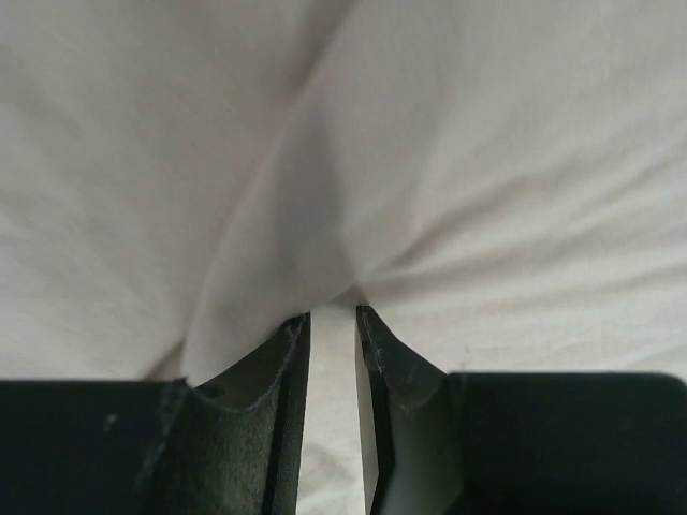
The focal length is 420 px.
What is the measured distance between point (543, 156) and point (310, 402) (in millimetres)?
136

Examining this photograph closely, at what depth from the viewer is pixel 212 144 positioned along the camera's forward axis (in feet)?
0.365

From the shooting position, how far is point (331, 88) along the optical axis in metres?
0.103

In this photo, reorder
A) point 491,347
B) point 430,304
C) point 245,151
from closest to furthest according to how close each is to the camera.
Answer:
point 245,151 → point 430,304 → point 491,347

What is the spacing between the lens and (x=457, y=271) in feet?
0.485

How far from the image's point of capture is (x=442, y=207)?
12.8cm

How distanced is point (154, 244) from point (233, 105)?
0.168 ft

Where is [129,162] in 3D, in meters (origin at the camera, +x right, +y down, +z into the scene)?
(-0.058, -0.026, 0.112)

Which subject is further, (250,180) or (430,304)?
(430,304)

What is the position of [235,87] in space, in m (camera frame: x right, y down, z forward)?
(-0.027, -0.042, 0.103)

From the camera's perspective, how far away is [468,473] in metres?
0.034

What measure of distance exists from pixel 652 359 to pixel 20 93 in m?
0.256

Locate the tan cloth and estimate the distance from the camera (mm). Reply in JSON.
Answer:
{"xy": [429, 161], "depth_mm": 118}

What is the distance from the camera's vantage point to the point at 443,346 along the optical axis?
17.3 centimetres

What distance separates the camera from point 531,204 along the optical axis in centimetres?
13.4

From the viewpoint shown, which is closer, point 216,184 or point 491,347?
point 216,184

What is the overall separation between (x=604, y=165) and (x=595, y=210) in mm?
17

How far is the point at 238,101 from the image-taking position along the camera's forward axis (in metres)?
0.105
